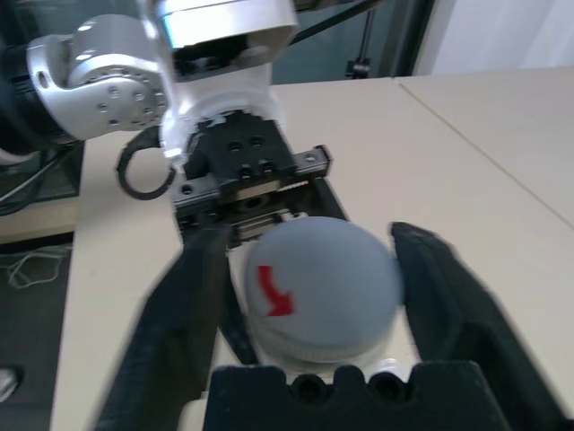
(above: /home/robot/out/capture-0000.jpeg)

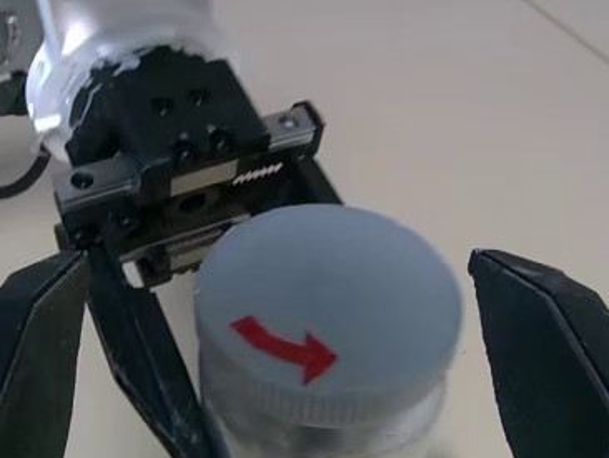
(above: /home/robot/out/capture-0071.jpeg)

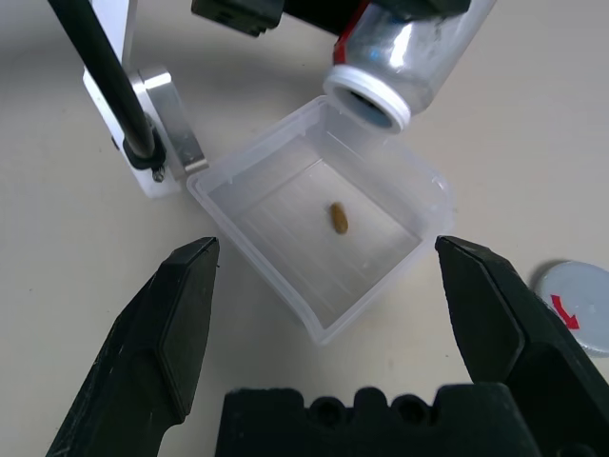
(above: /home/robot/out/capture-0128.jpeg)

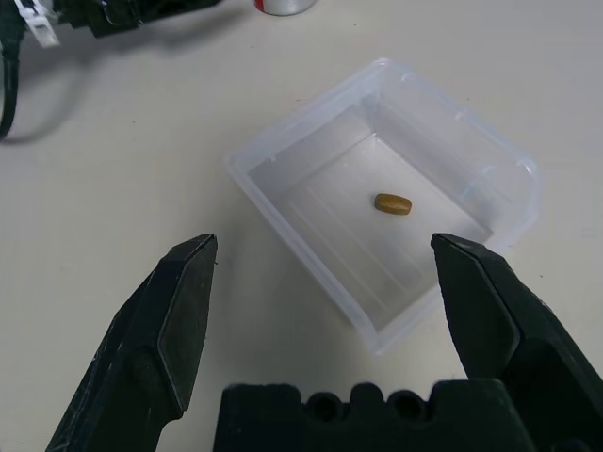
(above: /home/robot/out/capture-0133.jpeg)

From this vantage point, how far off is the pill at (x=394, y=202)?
19.4 centimeters
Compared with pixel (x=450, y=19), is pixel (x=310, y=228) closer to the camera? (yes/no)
yes
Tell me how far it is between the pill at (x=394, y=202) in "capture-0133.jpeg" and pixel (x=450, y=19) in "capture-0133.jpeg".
18.9 centimeters
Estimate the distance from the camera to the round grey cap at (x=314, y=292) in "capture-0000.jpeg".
10.6 centimeters
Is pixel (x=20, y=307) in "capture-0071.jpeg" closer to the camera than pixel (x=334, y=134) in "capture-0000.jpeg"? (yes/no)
yes
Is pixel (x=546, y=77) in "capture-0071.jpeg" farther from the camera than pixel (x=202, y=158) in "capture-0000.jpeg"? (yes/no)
yes
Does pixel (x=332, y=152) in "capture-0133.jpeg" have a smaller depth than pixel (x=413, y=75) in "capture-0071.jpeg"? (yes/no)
yes
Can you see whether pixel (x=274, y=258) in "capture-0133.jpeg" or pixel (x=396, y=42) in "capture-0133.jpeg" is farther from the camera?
pixel (x=396, y=42) in "capture-0133.jpeg"
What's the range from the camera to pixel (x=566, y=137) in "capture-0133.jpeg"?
21.8 centimeters
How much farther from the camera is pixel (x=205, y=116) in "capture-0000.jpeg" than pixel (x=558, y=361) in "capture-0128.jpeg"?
9.7 centimeters
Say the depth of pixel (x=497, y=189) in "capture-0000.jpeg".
52.5 centimeters
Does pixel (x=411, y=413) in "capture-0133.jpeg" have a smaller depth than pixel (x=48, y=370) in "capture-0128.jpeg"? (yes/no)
yes
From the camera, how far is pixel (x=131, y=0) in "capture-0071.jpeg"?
17.7 centimeters
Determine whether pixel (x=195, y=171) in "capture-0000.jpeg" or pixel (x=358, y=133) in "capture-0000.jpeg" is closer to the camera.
pixel (x=195, y=171) in "capture-0000.jpeg"
